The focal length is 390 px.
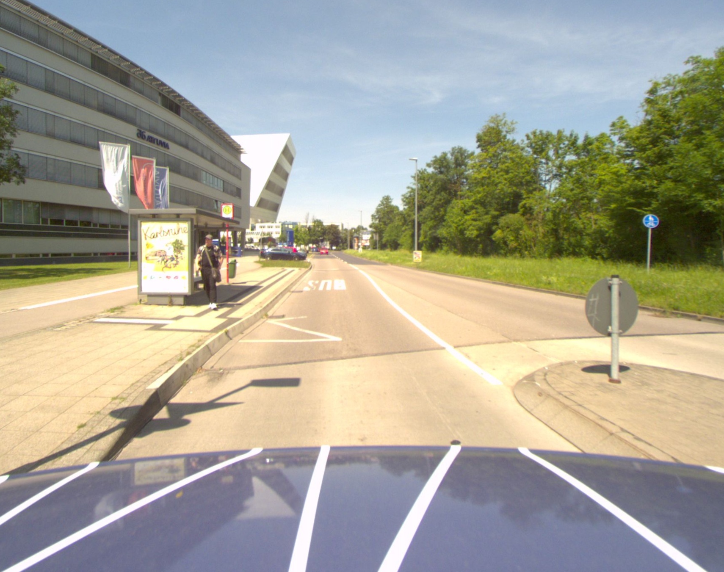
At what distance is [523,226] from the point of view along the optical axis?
34.6 metres

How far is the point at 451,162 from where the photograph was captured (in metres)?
60.1

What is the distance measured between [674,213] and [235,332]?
22.7 metres

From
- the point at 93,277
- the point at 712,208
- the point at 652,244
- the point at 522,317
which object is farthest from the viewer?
the point at 652,244

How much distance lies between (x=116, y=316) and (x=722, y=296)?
14.4m

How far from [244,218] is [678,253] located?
5643 centimetres

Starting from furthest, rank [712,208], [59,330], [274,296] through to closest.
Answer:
[712,208]
[274,296]
[59,330]

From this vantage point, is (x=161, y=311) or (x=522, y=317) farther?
(x=522, y=317)

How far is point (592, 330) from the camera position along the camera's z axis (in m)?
4.04

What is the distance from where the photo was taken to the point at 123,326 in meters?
7.33

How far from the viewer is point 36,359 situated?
5053 mm

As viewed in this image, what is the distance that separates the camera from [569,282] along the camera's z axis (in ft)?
50.5

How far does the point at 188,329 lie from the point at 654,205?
74.0 ft

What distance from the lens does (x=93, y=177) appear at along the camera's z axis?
29.2 meters

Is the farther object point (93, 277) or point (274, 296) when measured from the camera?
point (93, 277)

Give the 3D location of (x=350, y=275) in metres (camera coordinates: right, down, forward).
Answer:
(-0.84, -0.69, 23.38)

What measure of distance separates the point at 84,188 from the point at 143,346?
3053cm

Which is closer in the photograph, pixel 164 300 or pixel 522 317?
pixel 164 300

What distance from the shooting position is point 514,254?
39.6 metres

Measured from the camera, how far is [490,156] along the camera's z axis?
44531 millimetres

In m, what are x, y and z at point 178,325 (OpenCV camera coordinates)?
(-3.78, 0.81, 7.64)

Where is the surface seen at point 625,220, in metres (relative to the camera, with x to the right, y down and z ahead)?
(15.09, -3.89, 23.73)

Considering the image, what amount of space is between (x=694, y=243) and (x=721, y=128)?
303 inches
